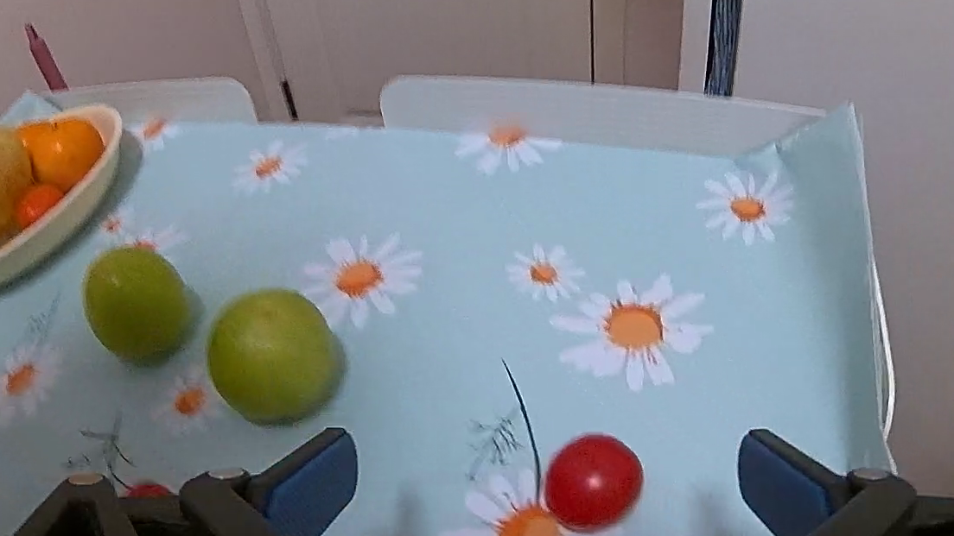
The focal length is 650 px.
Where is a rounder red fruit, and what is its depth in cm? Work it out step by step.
Location: (594, 479)
Opposite edges: (557, 518), (627, 447)
Size in pixels = √((627 − 557)² + (518 − 447)²) = 100 px
Physical size ≈ 3.4 cm
Depth = focal length × physical size ÷ size in pixels = 650 × 3.4 ÷ 100 = 22.1 cm
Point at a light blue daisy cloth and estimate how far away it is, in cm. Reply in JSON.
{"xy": [670, 304], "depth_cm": 28.6}
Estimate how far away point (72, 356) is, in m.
0.28
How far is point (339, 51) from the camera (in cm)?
135.3
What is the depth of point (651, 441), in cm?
23.7
